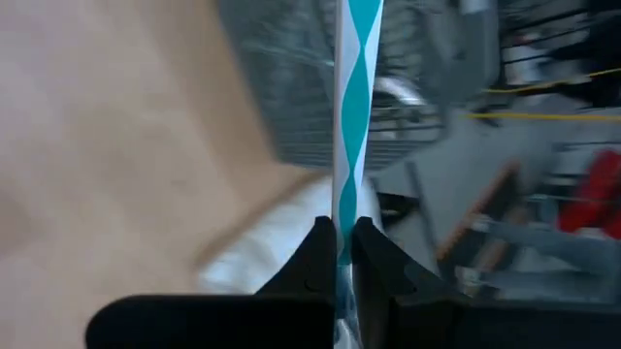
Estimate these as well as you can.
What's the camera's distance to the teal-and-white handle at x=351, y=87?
8.1 cm
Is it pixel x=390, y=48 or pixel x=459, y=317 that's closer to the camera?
Pixel x=459, y=317
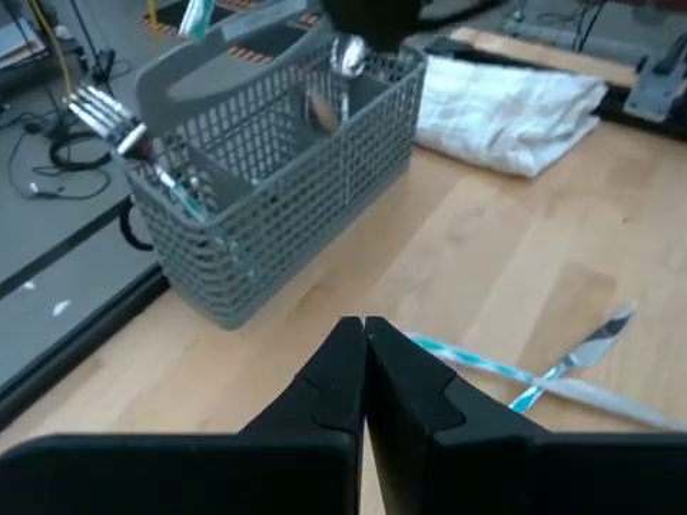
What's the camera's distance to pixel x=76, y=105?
32.8 cm
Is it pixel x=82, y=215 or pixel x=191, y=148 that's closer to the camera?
Pixel x=191, y=148
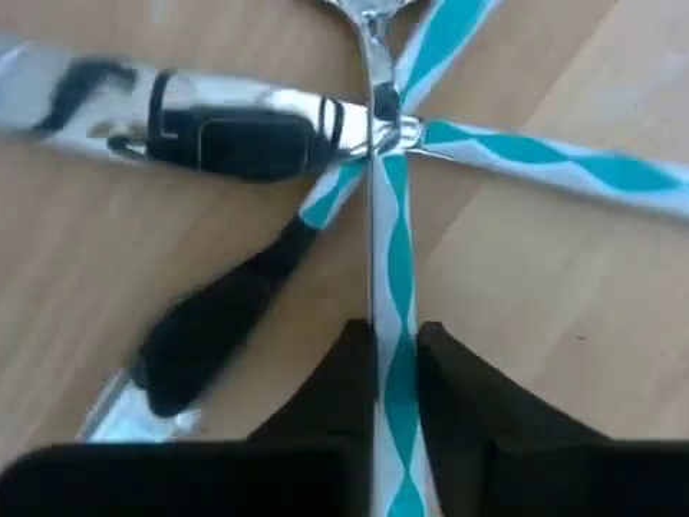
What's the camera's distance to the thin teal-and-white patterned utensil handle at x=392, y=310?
8.8 cm
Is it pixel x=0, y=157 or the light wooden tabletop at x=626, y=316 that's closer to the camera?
Pixel x=0, y=157
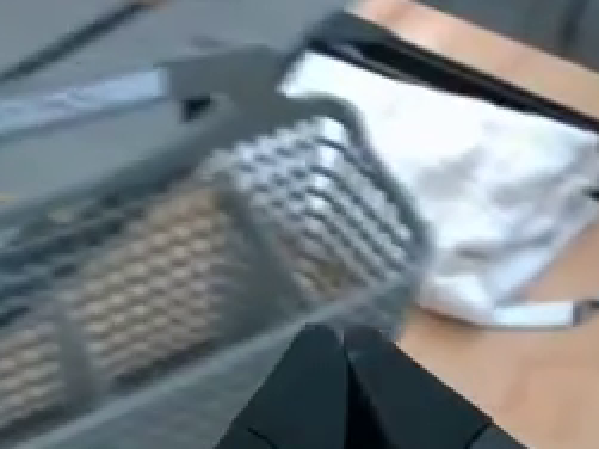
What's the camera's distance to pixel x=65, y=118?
28.1 cm
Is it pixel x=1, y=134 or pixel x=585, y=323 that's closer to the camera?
Pixel x=1, y=134
